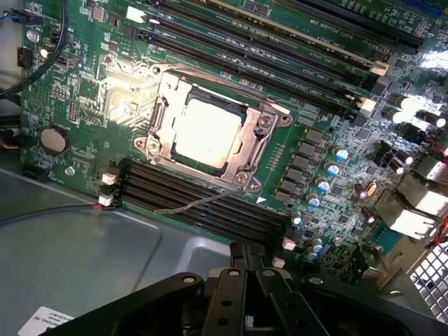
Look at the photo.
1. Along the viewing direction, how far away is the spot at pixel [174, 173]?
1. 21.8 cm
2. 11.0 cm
1.
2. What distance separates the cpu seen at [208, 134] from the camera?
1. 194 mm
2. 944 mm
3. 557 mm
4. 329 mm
1.
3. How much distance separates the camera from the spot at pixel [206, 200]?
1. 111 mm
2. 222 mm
2.
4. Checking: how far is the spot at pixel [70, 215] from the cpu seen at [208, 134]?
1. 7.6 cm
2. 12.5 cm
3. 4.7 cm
2.
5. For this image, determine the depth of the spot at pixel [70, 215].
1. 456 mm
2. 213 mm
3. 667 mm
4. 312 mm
2.
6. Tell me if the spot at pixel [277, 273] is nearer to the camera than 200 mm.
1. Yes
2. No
1.
